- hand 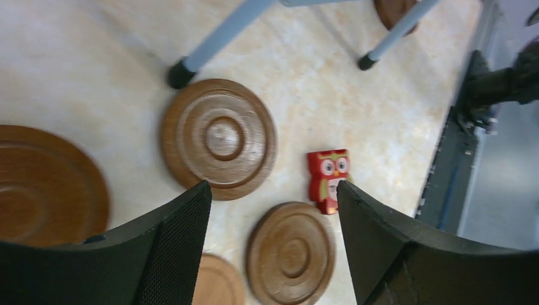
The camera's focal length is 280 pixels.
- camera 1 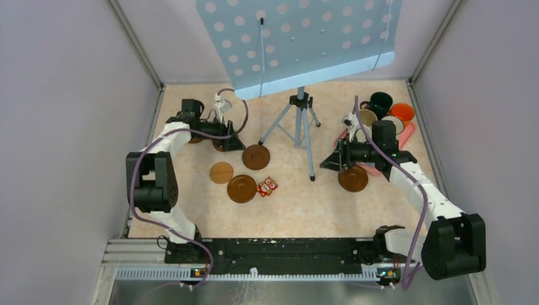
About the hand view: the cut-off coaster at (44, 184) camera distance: 17.5 cm
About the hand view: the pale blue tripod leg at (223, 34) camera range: 18.8 cm
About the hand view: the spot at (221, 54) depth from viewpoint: 26.1 cm
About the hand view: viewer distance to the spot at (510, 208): 61.2 cm
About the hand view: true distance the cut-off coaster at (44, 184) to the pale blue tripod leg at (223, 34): 15.3 cm
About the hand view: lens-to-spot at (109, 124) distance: 20.6 cm
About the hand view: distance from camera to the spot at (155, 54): 22.8 cm
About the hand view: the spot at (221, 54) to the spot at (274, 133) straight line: 9.1 cm
